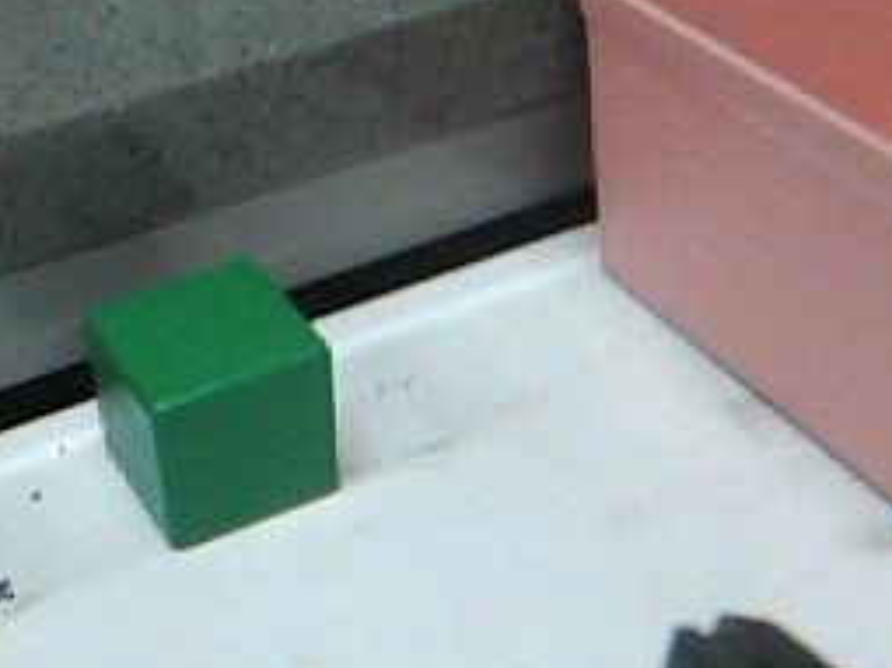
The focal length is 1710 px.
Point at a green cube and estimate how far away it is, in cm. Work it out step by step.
Position in the image: (211, 368)
Edges: (179, 277), (257, 520)
Apparent span = √((257 - 179)² + (520 - 277)²) = 255 px
Physical span ≈ 6.6 cm
Distance from the camera = focal length × physical span / apparent span = 1710 × 6.6 / 255 = 44.3 cm
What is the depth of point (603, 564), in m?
0.423
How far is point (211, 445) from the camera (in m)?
0.423
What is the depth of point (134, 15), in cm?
47.8
